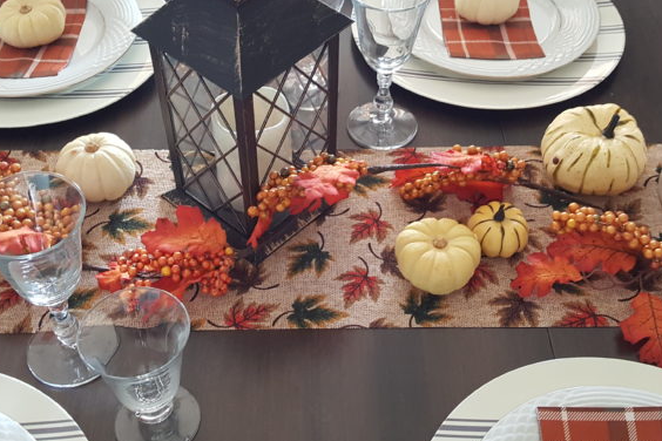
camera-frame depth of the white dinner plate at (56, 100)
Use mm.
The camera sees the white dinner plate at (56, 100) at a depth of 1295 mm.
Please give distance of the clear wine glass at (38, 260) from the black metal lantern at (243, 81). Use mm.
From the clear wine glass at (38, 260) to the black metal lantern at (243, 81) it is 231 mm.
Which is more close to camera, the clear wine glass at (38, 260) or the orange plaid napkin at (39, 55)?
For the clear wine glass at (38, 260) versus the orange plaid napkin at (39, 55), closer to the camera is the clear wine glass.
